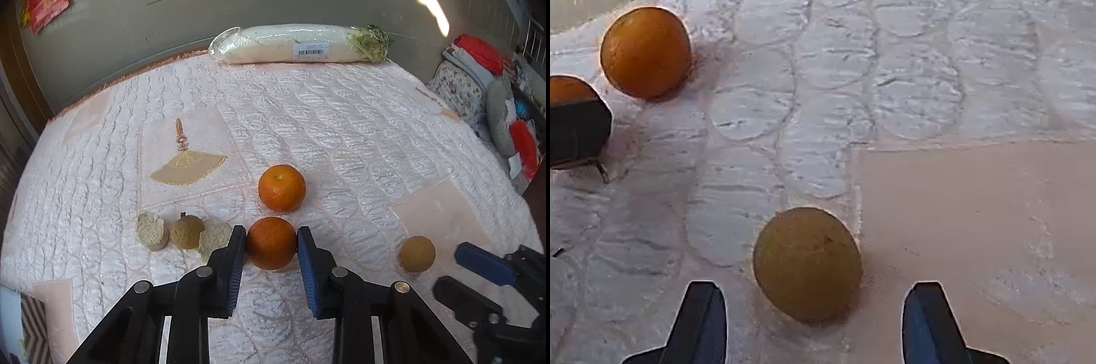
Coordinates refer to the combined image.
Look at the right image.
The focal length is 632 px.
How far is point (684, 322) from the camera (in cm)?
10.4
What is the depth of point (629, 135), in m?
0.220
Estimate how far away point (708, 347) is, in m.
0.105
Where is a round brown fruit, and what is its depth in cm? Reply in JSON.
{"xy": [807, 264], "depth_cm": 14.5}
